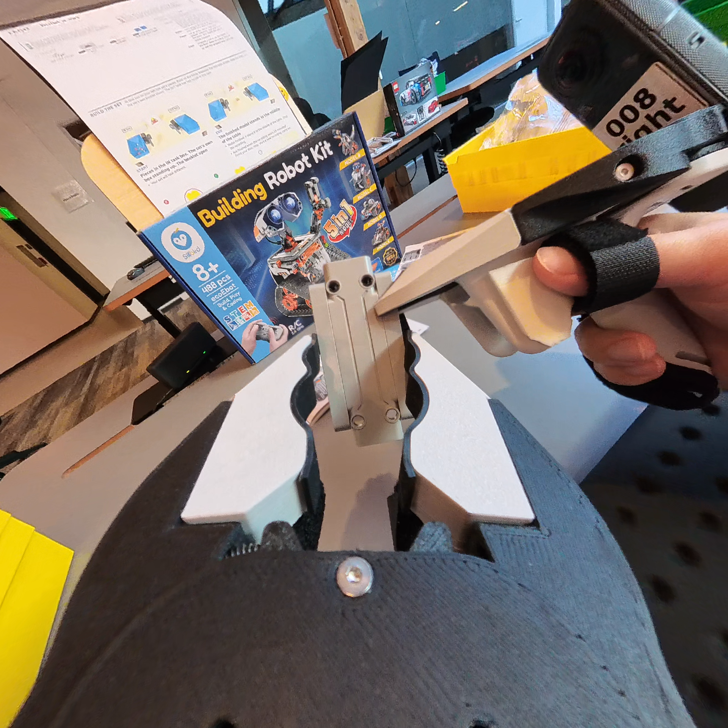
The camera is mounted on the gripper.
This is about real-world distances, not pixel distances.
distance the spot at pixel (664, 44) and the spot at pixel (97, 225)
483.2 centimeters
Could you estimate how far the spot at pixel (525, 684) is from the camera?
4.0 centimeters
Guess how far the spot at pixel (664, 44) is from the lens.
12.7 centimeters
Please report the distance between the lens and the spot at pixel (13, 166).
300.2 centimeters
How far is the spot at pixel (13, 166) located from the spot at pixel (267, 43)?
291.5 centimeters
